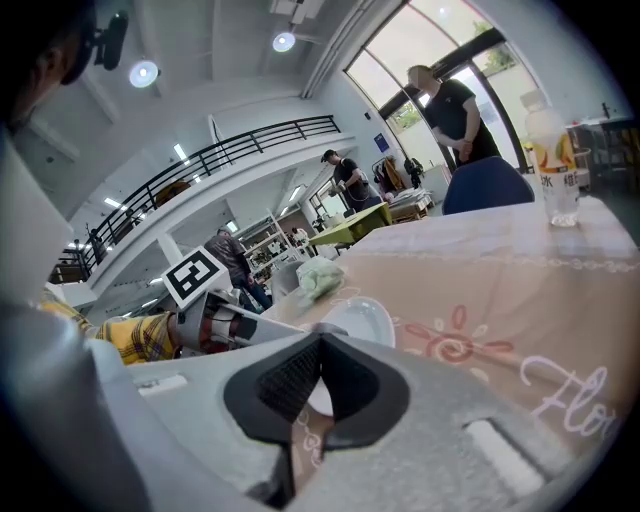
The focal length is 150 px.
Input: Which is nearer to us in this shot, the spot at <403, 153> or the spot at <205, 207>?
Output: The spot at <205, 207>.
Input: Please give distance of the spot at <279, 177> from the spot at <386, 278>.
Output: 395 centimeters.
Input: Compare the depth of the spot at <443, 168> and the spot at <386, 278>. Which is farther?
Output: The spot at <443, 168>.
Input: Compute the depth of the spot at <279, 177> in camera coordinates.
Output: 347 centimeters.
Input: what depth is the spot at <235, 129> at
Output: 265 centimeters.
